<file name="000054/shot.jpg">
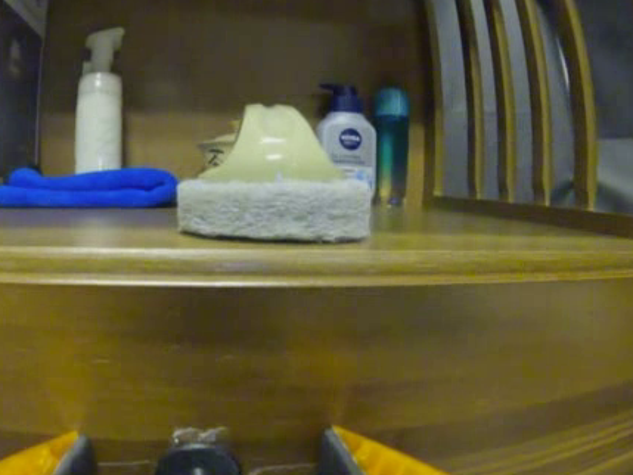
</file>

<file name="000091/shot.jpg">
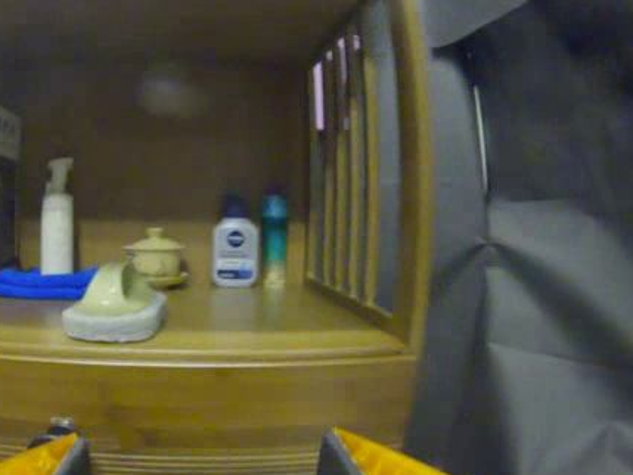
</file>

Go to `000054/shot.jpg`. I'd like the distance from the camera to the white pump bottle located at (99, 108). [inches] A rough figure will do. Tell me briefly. Roughly 15 inches from the viewpoint.
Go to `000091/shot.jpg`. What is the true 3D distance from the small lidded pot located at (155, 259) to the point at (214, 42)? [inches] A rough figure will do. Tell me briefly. Approximately 13 inches.
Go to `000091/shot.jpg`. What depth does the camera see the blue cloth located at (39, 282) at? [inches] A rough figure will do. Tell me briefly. 18 inches.
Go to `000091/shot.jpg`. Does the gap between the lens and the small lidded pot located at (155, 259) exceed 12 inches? yes
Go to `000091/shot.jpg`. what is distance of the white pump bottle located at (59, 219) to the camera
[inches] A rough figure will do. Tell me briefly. Maybe 22 inches.
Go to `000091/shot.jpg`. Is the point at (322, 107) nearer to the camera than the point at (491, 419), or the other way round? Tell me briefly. The point at (322, 107), it seems.
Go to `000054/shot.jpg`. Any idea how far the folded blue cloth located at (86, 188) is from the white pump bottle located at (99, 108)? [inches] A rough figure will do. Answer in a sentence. I'd say 5 inches.
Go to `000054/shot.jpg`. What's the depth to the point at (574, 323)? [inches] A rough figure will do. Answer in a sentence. It's about 7 inches away.
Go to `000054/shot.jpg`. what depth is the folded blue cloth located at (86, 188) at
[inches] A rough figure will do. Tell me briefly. Roughly 12 inches from the viewpoint.
